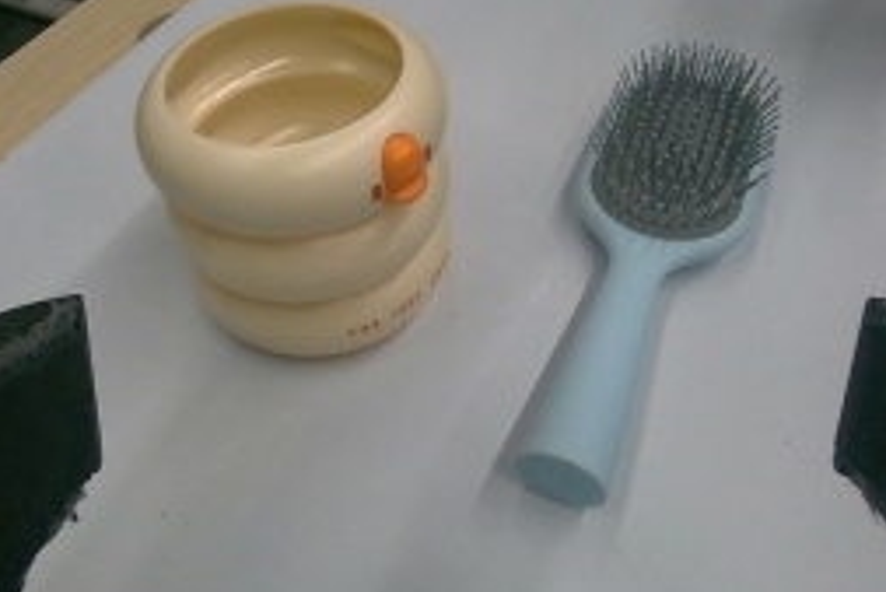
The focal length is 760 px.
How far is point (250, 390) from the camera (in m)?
0.286
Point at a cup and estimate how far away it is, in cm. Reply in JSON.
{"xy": [295, 197], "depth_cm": 22.5}
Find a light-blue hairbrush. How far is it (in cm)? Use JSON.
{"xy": [653, 257], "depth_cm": 28.9}
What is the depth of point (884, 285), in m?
0.299
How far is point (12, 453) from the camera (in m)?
0.070
